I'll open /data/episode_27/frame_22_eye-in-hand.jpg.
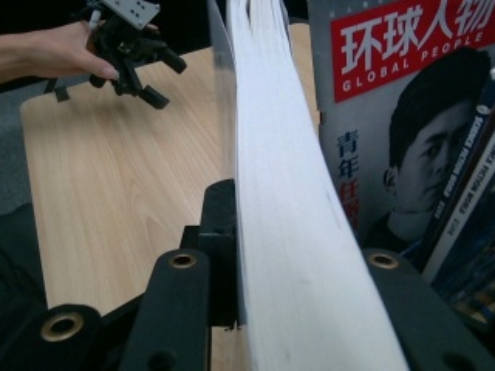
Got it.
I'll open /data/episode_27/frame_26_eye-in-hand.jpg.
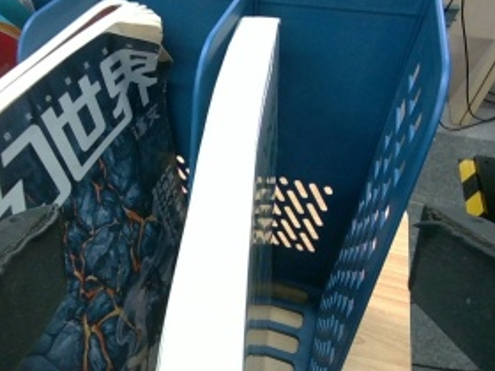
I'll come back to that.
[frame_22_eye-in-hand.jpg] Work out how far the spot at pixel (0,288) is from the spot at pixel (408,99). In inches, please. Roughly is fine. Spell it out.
Nineteen inches
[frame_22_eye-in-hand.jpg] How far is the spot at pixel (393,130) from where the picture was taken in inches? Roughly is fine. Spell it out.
Ten inches
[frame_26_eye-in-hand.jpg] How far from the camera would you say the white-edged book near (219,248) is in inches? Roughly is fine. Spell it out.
Four inches
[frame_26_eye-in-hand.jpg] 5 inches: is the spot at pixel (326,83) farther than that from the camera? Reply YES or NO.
YES
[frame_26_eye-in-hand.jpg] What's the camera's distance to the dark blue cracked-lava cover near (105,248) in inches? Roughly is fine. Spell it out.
Eight inches
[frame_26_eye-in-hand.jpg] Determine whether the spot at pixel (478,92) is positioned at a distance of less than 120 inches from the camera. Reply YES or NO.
YES
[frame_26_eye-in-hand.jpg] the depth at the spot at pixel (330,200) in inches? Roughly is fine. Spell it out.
Eleven inches
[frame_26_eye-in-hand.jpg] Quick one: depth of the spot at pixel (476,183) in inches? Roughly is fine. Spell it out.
Fifty-one inches
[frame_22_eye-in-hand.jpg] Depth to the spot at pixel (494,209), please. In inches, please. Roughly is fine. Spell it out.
Seven inches
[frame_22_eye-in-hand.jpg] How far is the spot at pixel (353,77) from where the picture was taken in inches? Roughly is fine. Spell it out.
Eight inches
